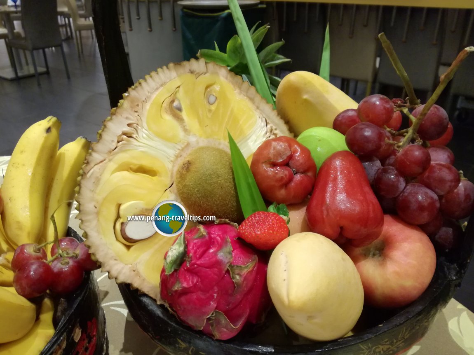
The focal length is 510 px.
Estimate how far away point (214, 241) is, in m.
0.419
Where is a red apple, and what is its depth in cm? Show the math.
Position in the image: (395, 265)
Edge pixels: (374, 306), (413, 225)
Size in pixels = sqrt((413 - 374)^2 + (306 - 225)^2) = 90 px
True size ≈ 7.6 cm
Distance = focal length * true size / size in pixels = 510 * 7.6 / 90 = 43.1 cm
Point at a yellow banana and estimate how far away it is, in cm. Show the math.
Position in the image: (63, 187)
Edge pixels: (48, 241), (79, 136)
Size in pixels = sqrt((79 - 48)^2 + (241 - 136)^2) = 109 px
True size ≈ 11.6 cm
Distance = focal length * true size / size in pixels = 510 * 11.6 / 109 = 54.3 cm
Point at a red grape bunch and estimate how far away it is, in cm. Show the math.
Position in the image: (51, 269)
Edge pixels: (13, 276), (92, 259)
Size in pixels = sqrt((92 - 13)^2 + (276 - 259)^2) = 81 px
True size ≈ 6.9 cm
Distance = focal length * true size / size in pixels = 510 * 6.9 / 81 = 43.4 cm
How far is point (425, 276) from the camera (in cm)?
42.9
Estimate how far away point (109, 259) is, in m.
0.451
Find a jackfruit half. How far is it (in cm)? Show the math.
Position in the image: (158, 154)
Edge pixels: (92, 253), (226, 69)
Size in pixels = sqrt((226 - 92)^2 + (253 - 69)^2) = 228 px
True size ≈ 21.4 cm
Distance = focal length * true size / size in pixels = 510 * 21.4 / 228 = 47.9 cm
